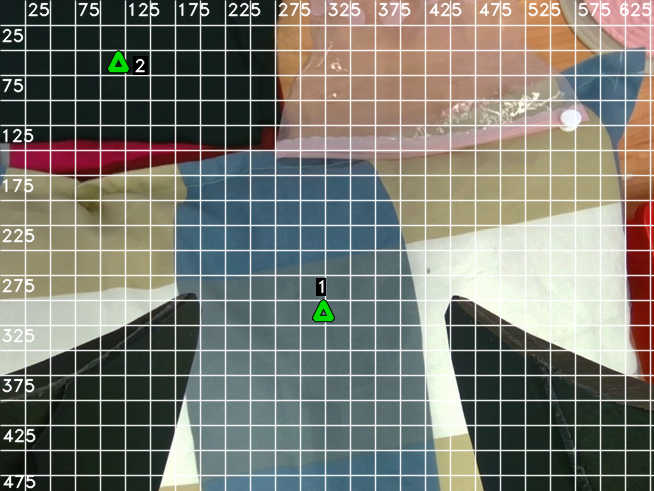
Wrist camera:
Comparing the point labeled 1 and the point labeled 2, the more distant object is the point labeled 2.
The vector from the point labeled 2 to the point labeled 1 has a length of 12.7 inches.
